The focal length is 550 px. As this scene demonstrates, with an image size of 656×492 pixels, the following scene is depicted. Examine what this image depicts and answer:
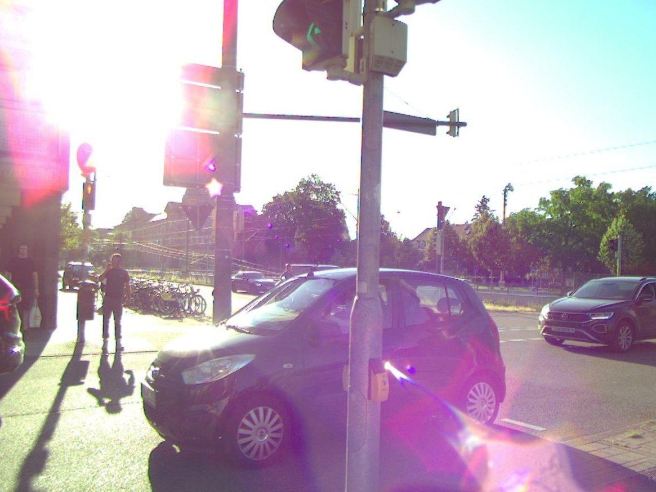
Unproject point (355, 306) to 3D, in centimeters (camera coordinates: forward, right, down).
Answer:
(261, 13, 28)

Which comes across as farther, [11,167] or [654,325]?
[654,325]

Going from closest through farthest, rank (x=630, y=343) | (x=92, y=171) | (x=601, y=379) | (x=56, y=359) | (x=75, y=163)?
(x=601, y=379)
(x=56, y=359)
(x=75, y=163)
(x=92, y=171)
(x=630, y=343)

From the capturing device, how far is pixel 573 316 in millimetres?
12222

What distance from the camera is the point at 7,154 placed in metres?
11.0

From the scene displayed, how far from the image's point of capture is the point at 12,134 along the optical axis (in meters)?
11.0

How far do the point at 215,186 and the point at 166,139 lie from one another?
175cm

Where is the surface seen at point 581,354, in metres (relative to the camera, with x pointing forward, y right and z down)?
(10.76, 4.85, 2.01)

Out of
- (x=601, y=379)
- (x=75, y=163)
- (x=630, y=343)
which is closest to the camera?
(x=601, y=379)

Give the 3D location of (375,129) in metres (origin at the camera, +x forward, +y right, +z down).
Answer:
(2.74, 0.23, -0.54)

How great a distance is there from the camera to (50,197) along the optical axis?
1252cm

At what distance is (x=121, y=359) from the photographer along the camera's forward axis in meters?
9.13

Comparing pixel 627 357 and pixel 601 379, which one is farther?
pixel 627 357

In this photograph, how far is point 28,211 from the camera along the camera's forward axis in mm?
12390

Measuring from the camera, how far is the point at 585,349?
11.4 m

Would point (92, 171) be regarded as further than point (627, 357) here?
Yes

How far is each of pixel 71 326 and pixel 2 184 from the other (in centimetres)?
359

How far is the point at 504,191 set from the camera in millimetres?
67391

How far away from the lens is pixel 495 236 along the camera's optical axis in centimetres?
6018

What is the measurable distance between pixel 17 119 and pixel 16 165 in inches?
38.0

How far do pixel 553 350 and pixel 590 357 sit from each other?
85 centimetres

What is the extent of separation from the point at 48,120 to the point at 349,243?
11906 millimetres

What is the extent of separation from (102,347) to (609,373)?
8932mm
